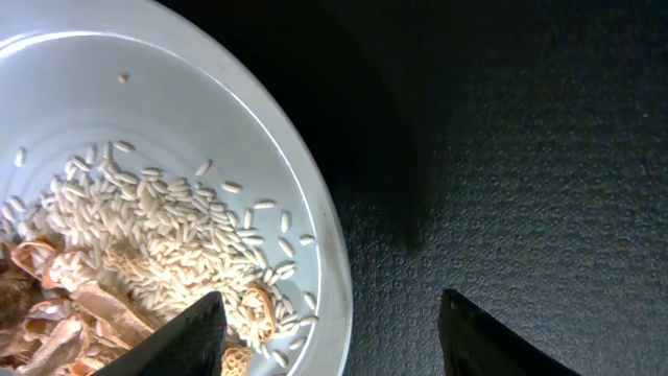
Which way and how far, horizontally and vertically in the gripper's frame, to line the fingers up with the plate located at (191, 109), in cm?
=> The gripper should go 4.6 cm left and 4.7 cm up.
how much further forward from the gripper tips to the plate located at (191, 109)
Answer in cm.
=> 3.9 cm forward.
